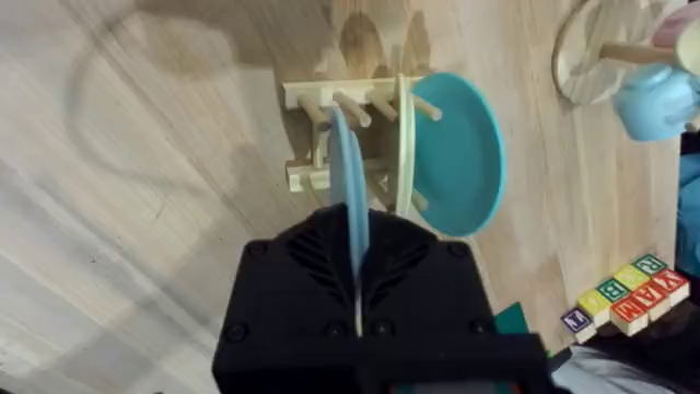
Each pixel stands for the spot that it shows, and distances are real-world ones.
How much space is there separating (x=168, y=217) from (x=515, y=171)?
1.053ft

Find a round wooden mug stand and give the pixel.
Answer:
[602, 49]

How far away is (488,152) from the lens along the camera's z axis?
0.786 ft

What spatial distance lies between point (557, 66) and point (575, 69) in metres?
0.020

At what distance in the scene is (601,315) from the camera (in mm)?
532

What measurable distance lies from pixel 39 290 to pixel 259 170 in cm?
19.0

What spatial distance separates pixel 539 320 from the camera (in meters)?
0.543

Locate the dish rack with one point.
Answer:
(328, 101)

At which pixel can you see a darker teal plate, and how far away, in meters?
[459, 153], 0.261 meters

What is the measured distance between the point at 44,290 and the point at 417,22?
35.0cm

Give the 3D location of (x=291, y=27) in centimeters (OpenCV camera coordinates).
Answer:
(-4.3, -11.2, 27.4)

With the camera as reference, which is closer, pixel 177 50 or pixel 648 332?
pixel 177 50

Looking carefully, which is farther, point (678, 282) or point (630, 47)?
point (678, 282)

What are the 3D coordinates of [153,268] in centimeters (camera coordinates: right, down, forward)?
(-16.4, 6.3, 32.7)

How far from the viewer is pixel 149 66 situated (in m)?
0.258

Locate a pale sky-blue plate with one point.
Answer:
(349,181)

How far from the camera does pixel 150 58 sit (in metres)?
0.257

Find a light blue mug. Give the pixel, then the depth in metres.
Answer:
(656, 93), 0.270 metres

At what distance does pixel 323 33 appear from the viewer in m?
0.282

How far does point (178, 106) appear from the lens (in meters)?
0.276

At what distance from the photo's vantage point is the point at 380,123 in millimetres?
328

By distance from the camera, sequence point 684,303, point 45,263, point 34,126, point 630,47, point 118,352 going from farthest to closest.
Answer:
point 684,303, point 118,352, point 630,47, point 45,263, point 34,126
